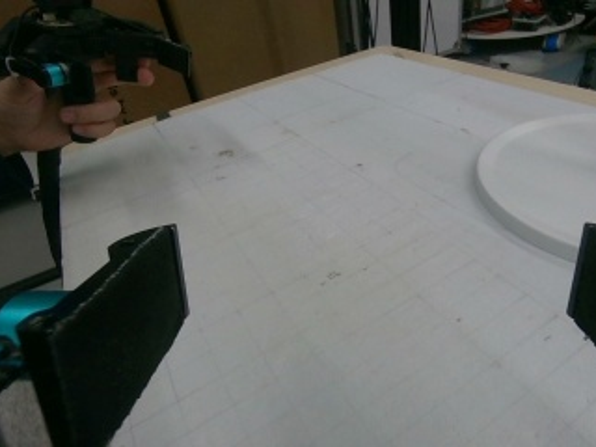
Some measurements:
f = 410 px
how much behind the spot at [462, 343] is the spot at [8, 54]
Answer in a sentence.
The distance from the camera to the spot at [8, 54] exceeds that to the spot at [462, 343] by 109 millimetres.
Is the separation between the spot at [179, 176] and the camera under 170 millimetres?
nope
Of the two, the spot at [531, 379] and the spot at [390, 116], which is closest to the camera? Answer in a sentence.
In the depth comparison of the spot at [531, 379] and the spot at [390, 116], the closer one is the spot at [531, 379].
